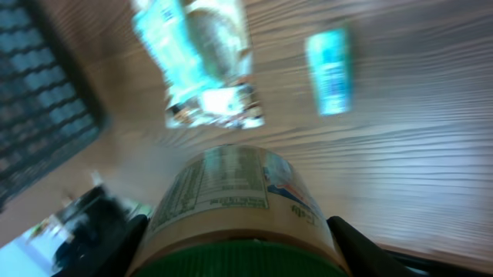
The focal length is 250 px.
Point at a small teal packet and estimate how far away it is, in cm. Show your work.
Pixel: (327, 55)
Endpoints: (325, 32), (333, 113)
Apparent span = sqrt((333 - 325)^2 + (113 - 32)^2) = 81 px
True span: about 7.4 cm
Distance from the camera = focal length * true span / apparent span = 250 * 7.4 / 81 = 22.8 cm
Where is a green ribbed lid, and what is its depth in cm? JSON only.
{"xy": [236, 258], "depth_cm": 5.6}
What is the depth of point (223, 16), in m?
0.29
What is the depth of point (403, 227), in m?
0.32
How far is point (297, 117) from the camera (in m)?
0.32
